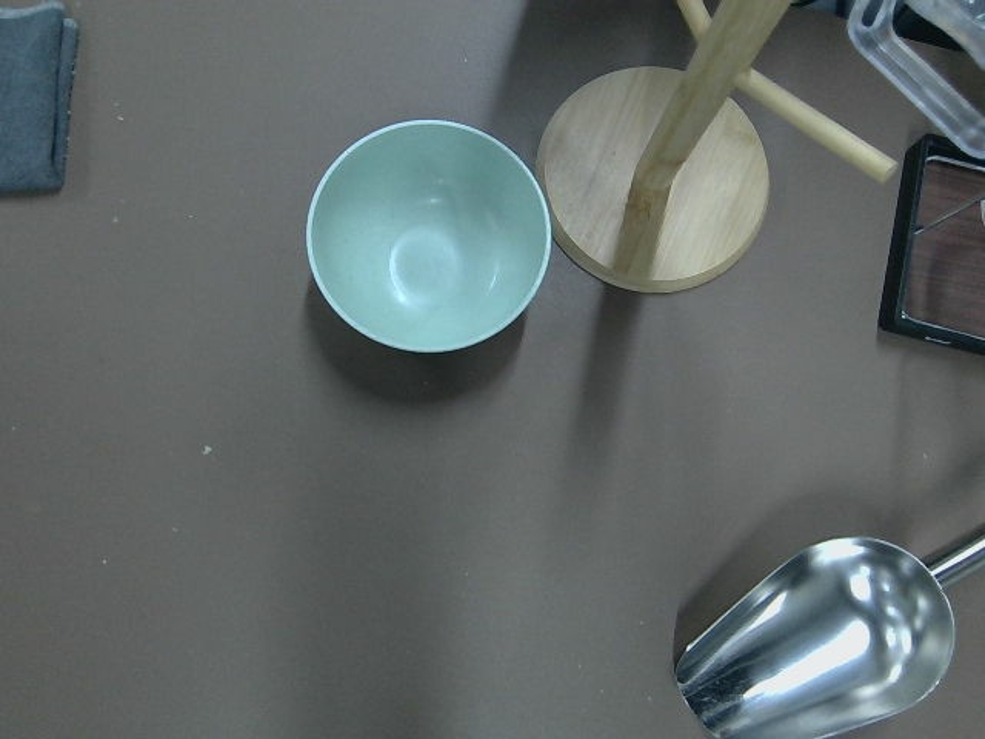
[request] What's the pale green bowl's width in centimeters?
[reply] around 13.3 centimeters
[request] If I'm looking through this camera, how far away is the pale green bowl in centimeters?
[reply] around 43.9 centimeters
[request] Checking: how far is the wooden stand at column 651, row 162 from the pale green bowl at column 428, row 222 in centimeters?
[reply] around 13.8 centimeters
